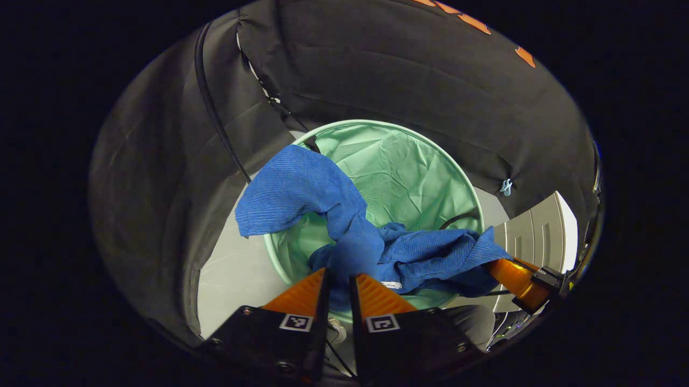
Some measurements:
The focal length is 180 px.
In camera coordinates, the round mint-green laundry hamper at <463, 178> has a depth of 31.0 centimeters.
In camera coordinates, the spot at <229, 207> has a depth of 65.0 centimeters.
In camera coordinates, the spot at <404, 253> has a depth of 18.9 centimeters.
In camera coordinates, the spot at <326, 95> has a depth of 73.5 centimeters.
